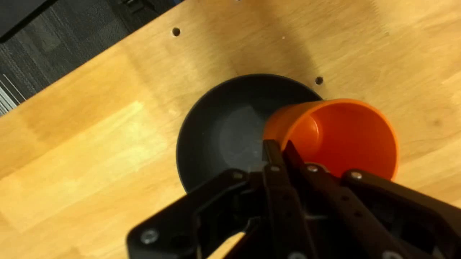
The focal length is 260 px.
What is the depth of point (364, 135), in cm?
20.1
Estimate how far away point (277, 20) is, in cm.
30.1
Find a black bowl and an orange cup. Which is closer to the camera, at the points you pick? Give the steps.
Black bowl: pixel (220, 139), depth ≈ 33.4 cm
Orange cup: pixel (338, 130), depth ≈ 23.2 cm
Comparison: 23.2 < 33.4
Answer: orange cup
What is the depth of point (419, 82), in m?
0.310
